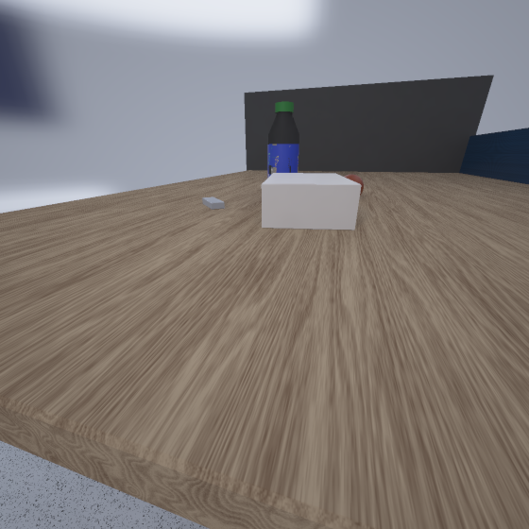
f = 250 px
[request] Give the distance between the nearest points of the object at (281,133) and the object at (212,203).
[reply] 4 inches
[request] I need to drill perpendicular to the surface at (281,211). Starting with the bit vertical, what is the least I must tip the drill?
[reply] 90°
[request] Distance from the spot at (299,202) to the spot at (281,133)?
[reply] 8 inches
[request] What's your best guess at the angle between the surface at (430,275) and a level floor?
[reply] 0°
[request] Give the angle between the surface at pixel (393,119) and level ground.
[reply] 90°
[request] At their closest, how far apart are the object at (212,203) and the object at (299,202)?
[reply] 3 inches
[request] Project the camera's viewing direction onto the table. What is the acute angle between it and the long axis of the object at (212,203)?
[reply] 27°
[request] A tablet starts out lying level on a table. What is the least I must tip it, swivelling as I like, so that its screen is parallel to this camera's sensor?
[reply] 66°
